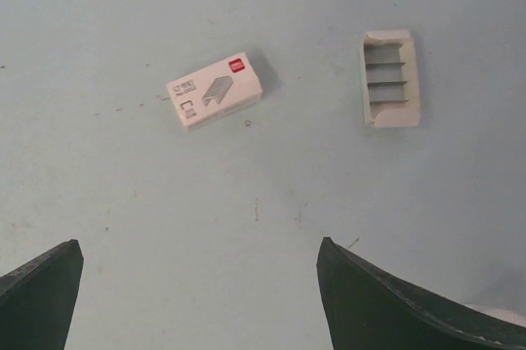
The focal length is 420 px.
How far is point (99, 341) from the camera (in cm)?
26.9
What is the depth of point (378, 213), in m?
0.28
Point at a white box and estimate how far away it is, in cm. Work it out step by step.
Position in the image: (218, 90)
Opposite edges: (175, 108), (256, 74)
Span in the image = √((256 - 175)² + (108 - 74)²) = 88 px
Actual span ≈ 5.5 cm
Distance = focal length · actual span / span in the image = 420 · 5.5 / 88 = 26.2 cm
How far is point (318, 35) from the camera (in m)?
0.28
